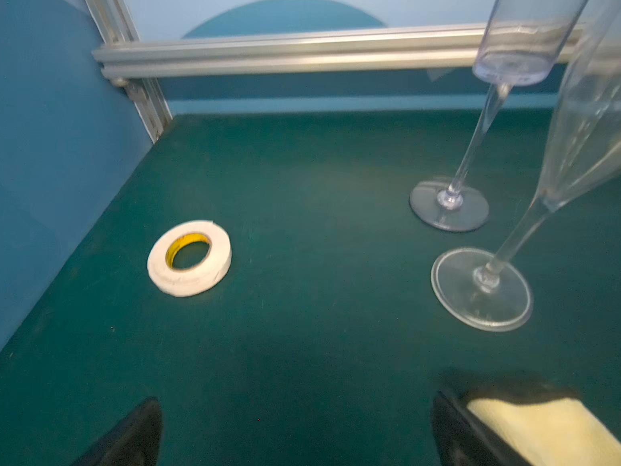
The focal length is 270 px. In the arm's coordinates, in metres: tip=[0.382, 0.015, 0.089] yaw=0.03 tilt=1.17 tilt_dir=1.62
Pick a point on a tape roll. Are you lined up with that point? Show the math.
Tape roll: pixel (182, 283)
Going straight down, the gripper lands at: (301, 436)
Error right in the image ~ -0.097 m
Error up in the image ~ 0.101 m
Image right, in the arm's axes = (cos(yaw), sin(yaw)) = (cos(0.03), sin(0.03)) = (1.000, 0.030)
Image up, in the arm's axes = (-sin(yaw), cos(yaw)) = (-0.030, 1.000)
Move = error right * image right + error up * image up = -0.097 * (1.000, 0.030) + 0.101 * (-0.030, 1.000) = (-0.100, 0.098) m
New position = tip + move = (0.382, 0.015) + (-0.100, 0.098) = (0.282, 0.113) m
Length of the move = sqrt((-0.100)**2 + 0.098**2) = 0.140 m
Lined up (within 0.02 m)? 0.140 >= 0.02, so no
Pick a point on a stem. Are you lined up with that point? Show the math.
Stem: pixel (449, 198)
Going straight down, the gripper lands at: (301, 436)
Error right in the image ~ 0.149 m
Error up in the image ~ 0.180 m
Image right, in the arm's axes = (cos(yaw), sin(yaw)) = (cos(0.03), sin(0.03)) = (1.000, 0.030)
Image up, in the arm's axes = (-sin(yaw), cos(yaw)) = (-0.030, 1.000)
Move = error right * image right + error up * image up = 0.149 * (1.000, 0.030) + 0.180 * (-0.030, 1.000) = (0.144, 0.184) m
New position = tip + move = (0.382, 0.015) + (0.144, 0.184) = (0.526, 0.199) m
Length of the move = sqrt(0.144**2 + 0.184**2) = 0.234 m
Lined up (within 0.02 m)? 0.234 >= 0.02, so no
